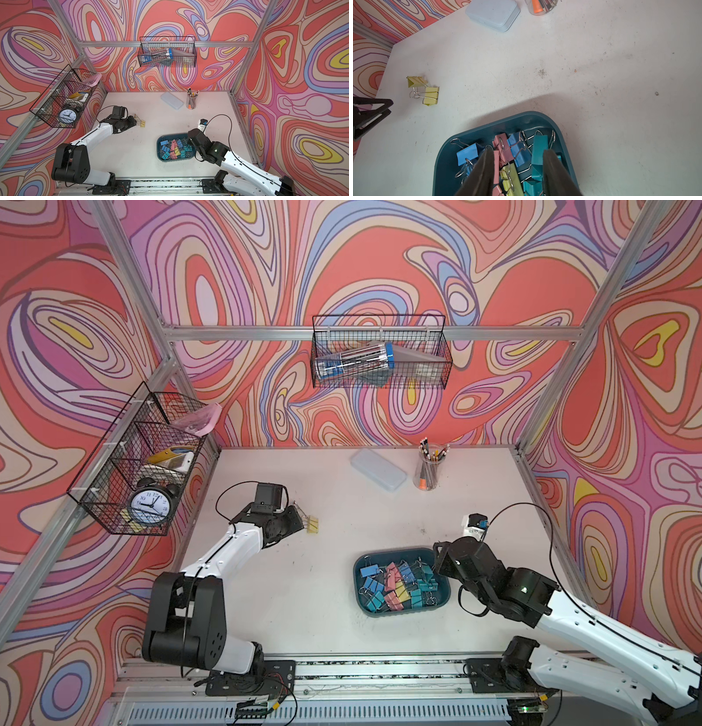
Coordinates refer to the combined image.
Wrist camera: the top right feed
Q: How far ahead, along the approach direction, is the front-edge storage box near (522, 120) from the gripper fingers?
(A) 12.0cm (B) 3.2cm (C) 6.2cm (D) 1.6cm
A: A
